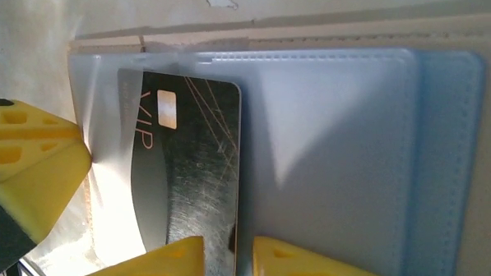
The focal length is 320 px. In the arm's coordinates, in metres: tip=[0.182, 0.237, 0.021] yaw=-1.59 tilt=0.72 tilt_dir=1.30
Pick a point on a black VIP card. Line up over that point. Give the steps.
Black VIP card: at (199, 177)
Where the gripper would land: (241, 244)
Offset right in the picture ≈ -0.017 m
Offset up in the picture ≈ 0.017 m
Picture right, in the arm's axes = (cos(yaw), sin(yaw)) = (cos(-1.59), sin(-1.59)) = (-0.019, -1.000)
Picture up, in the arm's axes = (-sin(yaw), cos(yaw)) = (1.000, -0.019)
Move = offset right * picture right + offset up * picture up = -0.017 * (-0.019, -1.000) + 0.017 * (1.000, -0.019) = (0.017, 0.017) m
New position = tip + move = (0.182, 0.237) + (0.017, 0.017) = (0.199, 0.254) m
Length of the move = sqrt(0.017^2 + 0.017^2) = 0.024 m
Lined up before the move (within 0.02 m)? 0.024 >= 0.02, so no
